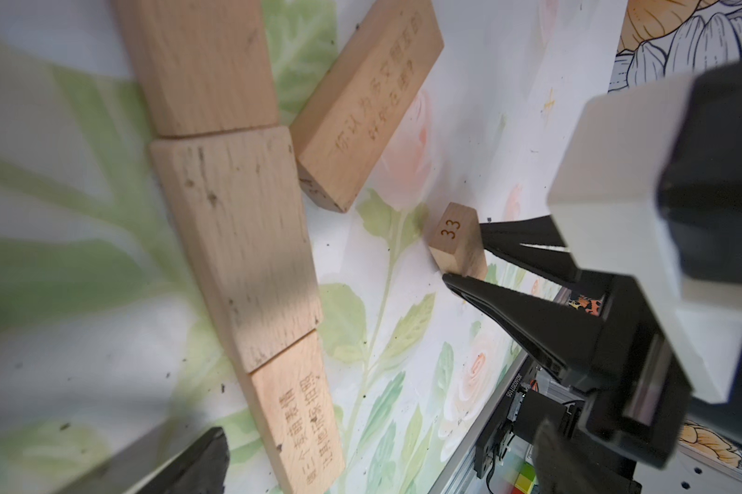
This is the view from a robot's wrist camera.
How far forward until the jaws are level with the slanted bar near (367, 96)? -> 4.8 cm.
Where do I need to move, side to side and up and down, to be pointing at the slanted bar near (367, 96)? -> Left 0.5 cm, then up 8.9 cm.
